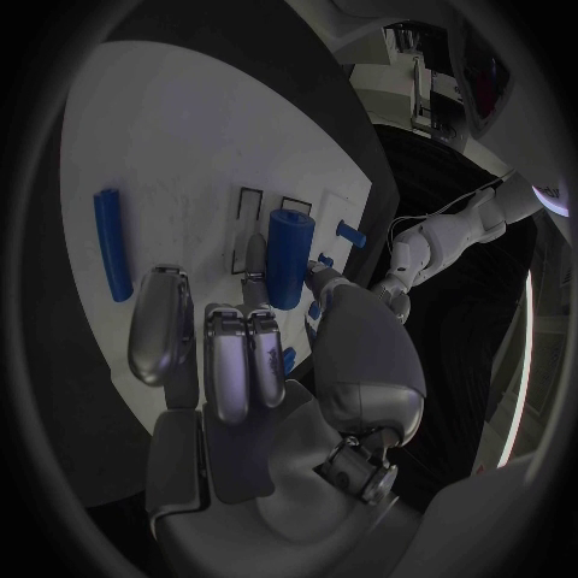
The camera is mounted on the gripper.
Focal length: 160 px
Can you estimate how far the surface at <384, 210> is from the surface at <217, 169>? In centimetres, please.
50.5
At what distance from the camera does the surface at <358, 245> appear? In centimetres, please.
21.3
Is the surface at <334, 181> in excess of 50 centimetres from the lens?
no
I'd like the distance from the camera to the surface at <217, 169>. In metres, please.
0.094
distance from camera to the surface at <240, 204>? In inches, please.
4.2
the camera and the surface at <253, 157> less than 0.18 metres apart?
yes
